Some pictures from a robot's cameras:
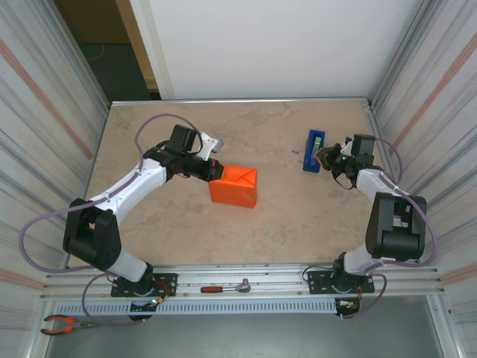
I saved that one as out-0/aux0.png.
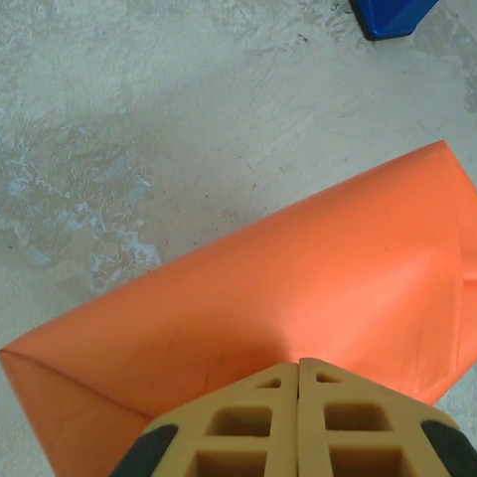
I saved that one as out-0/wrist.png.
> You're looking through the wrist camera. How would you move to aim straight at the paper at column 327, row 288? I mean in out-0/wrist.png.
right 0.8 cm; up 1.6 cm
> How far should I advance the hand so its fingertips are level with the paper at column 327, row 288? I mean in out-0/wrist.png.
1.5 cm
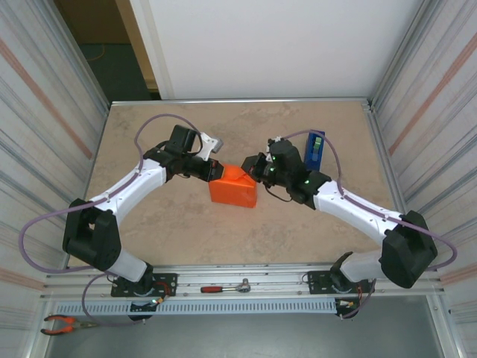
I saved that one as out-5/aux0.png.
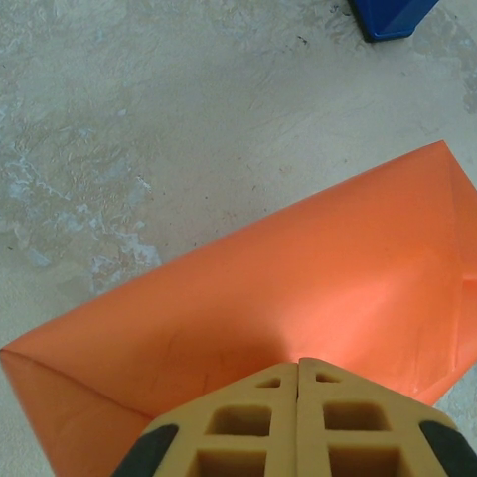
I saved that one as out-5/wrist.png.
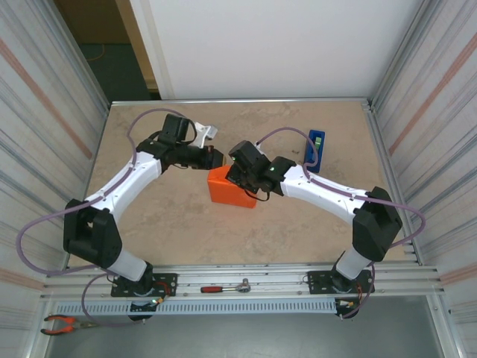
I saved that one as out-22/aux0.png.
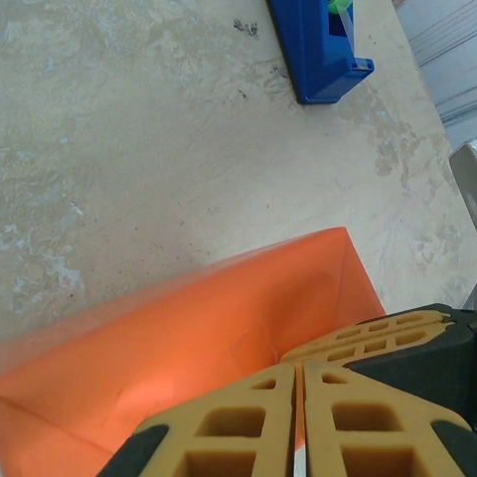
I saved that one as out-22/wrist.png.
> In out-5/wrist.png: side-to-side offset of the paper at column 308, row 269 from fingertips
right 0.3 cm
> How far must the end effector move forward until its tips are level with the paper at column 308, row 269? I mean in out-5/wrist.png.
1.9 cm
